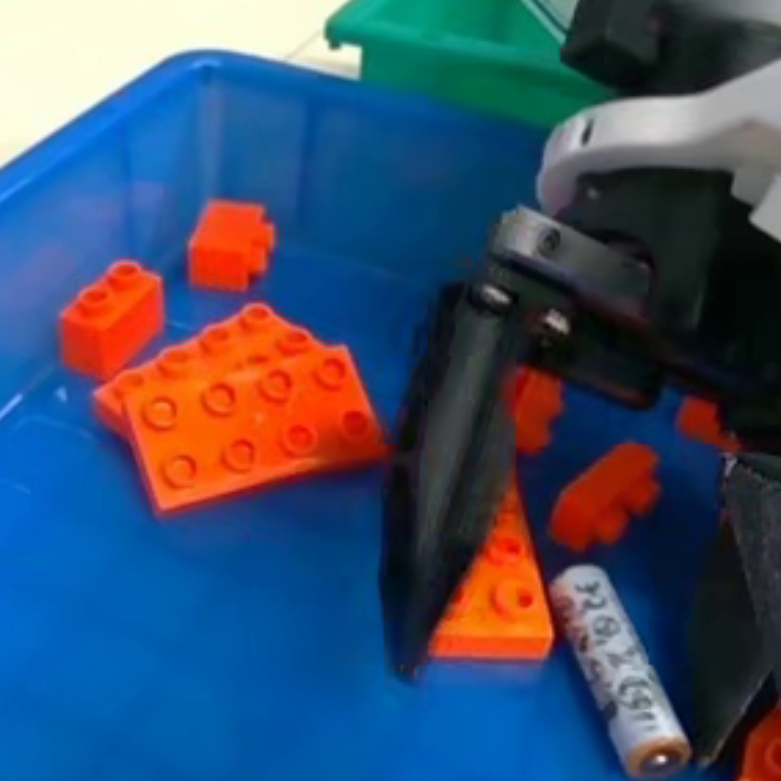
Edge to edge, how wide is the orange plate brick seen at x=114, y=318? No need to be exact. ~2 cm
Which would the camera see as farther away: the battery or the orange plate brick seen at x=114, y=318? the orange plate brick
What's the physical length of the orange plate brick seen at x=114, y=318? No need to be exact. ~3 cm
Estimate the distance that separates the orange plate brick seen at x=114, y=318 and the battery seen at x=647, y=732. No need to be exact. ~16 cm
